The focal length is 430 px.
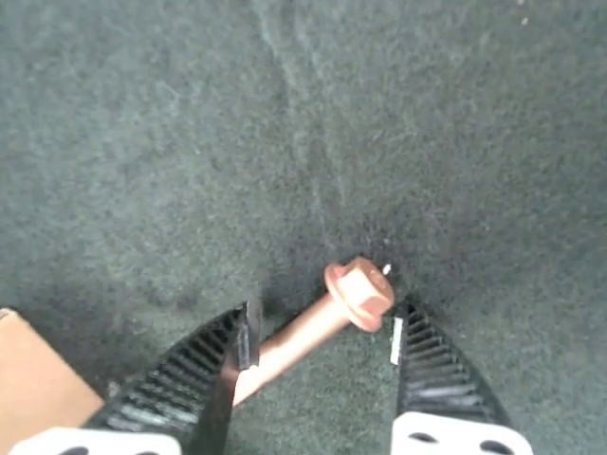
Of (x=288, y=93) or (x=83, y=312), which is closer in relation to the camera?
(x=288, y=93)

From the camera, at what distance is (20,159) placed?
132 millimetres

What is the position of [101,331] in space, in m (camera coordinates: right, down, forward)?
(-0.074, 0.038, 0.155)

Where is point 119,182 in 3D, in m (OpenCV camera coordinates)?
(-0.056, -0.013, 0.129)

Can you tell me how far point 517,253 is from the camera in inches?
4.63

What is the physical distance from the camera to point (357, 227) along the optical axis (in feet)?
0.401

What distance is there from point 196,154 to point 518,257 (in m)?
0.094

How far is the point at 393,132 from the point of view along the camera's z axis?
10.9cm

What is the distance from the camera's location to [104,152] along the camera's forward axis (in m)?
0.126

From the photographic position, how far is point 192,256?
13.5cm

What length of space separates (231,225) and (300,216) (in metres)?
0.021

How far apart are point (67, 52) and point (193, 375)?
92mm

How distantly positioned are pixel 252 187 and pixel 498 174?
6.5cm

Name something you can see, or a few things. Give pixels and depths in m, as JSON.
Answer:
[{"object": "bolt", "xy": [360, 292], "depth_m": 0.122}, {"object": "black cloth", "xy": [427, 142], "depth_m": 0.109}]

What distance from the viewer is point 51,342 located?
0.163m

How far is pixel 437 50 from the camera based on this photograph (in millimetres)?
100
